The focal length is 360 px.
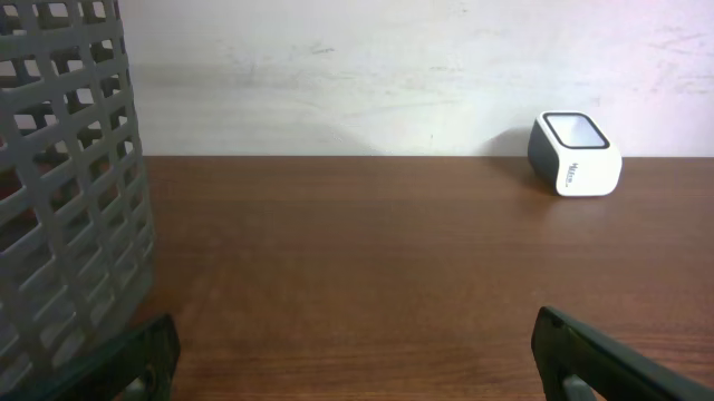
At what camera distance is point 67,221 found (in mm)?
212

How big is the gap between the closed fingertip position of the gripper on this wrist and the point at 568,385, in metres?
0.052

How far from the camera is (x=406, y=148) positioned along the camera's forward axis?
645mm

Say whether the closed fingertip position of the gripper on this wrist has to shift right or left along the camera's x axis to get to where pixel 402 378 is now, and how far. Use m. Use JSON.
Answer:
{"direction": "right", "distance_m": 0.034}

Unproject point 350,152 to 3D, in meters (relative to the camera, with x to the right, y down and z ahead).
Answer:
(-0.013, -0.088, 0.648)

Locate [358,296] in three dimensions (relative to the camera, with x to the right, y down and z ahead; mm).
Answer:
(1, 90, 340)

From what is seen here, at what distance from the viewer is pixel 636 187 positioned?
535mm

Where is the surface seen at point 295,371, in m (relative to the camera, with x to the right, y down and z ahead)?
(-0.047, 0.128, 0.272)

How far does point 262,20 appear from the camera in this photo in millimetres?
541

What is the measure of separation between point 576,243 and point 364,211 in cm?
25.3

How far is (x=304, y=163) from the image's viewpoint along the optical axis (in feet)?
1.965

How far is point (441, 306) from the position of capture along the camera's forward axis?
330 mm

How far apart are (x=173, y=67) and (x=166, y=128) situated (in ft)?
0.360

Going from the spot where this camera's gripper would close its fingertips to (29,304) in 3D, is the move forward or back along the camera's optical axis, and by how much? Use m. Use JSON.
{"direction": "forward", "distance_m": 0.096}

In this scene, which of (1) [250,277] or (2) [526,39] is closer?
(1) [250,277]

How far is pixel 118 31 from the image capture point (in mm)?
256

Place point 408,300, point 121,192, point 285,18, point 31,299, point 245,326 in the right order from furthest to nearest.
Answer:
point 285,18
point 408,300
point 245,326
point 121,192
point 31,299

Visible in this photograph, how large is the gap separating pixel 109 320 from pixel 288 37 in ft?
1.477

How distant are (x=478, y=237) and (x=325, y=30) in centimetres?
37.8

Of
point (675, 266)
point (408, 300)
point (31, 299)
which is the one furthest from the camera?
point (675, 266)

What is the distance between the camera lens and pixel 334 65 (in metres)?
0.573

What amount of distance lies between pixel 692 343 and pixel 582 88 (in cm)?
43.0

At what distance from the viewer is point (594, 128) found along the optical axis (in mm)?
524

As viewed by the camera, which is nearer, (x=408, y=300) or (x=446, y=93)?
(x=408, y=300)

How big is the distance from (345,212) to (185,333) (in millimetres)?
232

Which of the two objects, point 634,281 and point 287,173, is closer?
point 634,281

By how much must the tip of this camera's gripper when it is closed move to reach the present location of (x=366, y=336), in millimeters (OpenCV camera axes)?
(8, 79, 204)
